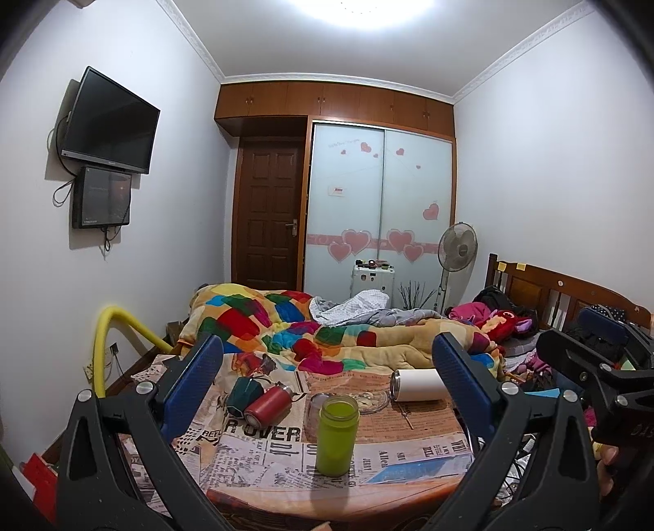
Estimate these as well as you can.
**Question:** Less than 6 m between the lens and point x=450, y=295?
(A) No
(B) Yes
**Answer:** B

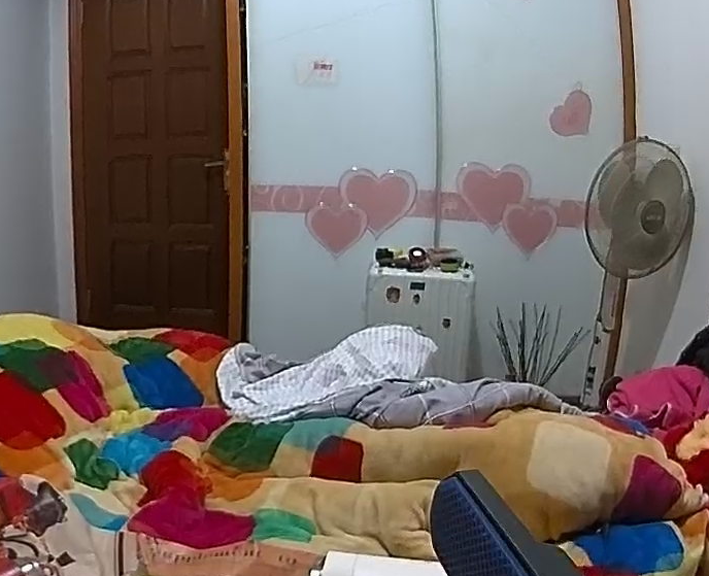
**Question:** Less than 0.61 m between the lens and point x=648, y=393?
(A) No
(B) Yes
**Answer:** A

